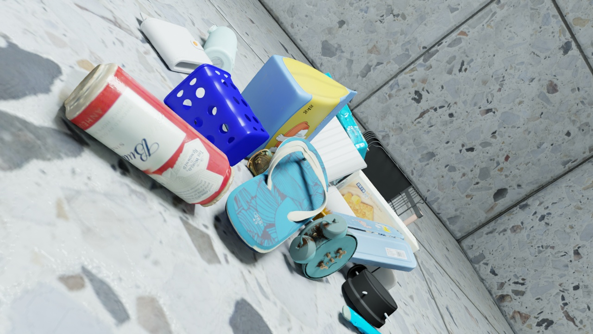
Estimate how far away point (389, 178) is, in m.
1.006
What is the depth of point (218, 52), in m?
0.842
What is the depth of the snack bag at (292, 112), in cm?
74.9
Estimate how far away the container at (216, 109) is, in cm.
58.7
